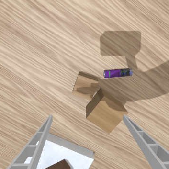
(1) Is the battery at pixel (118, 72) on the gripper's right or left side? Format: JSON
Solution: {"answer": "right"}
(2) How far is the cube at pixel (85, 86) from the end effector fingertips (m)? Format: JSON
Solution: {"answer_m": 0.099}
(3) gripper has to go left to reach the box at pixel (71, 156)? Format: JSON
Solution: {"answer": true}
